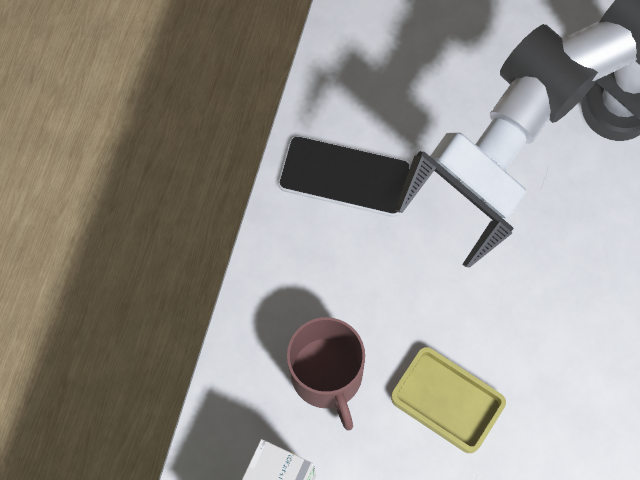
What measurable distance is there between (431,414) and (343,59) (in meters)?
0.472

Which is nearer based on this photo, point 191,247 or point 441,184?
point 441,184

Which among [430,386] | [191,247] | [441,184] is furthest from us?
[191,247]

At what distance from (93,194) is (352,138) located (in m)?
0.786

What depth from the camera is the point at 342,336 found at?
1221mm

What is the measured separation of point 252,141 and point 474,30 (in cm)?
70.5

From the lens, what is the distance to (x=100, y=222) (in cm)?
195.2

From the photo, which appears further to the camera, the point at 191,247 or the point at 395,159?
the point at 191,247

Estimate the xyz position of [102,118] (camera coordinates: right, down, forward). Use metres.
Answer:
(-0.416, -0.233, 2.016)

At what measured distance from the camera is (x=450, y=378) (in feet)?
4.067

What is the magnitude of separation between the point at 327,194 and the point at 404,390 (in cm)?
25.9

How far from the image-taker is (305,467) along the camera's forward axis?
3.497ft

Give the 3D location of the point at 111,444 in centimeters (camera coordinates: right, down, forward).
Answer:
(-36.2, 35.5, 182.8)

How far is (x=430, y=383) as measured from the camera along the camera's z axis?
4.061 feet

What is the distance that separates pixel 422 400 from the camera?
1232 millimetres

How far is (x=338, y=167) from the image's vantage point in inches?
51.83

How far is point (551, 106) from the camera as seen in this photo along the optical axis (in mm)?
1053
